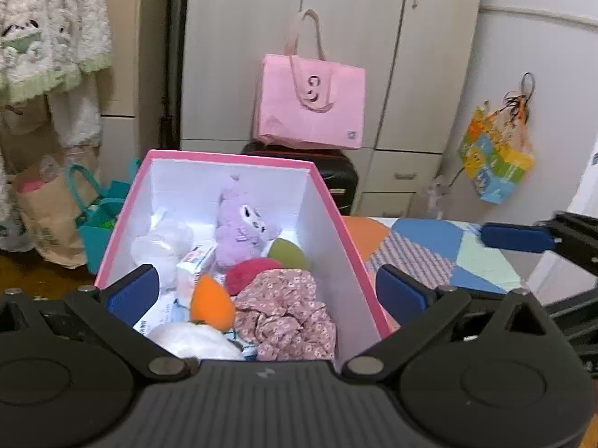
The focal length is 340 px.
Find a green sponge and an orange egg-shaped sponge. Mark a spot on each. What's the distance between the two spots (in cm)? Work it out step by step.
Green sponge: at (283, 251), depth ≈ 37.0 cm
Orange egg-shaped sponge: at (210, 306), depth ≈ 26.7 cm
Offset across the image ≈ 7.2 cm
Depth offset = 37.0 − 26.7 = 10.3 cm
Total distance = √(offset across the image² + depth offset²) = √(7.2² + 10.3²) = 12.6 cm
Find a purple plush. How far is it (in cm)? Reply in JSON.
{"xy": [243, 233], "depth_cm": 37.6}
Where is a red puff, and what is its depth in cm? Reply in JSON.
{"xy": [241, 276], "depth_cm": 32.7}
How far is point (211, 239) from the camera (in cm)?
41.8
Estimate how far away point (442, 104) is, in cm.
112.8
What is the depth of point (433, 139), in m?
1.204
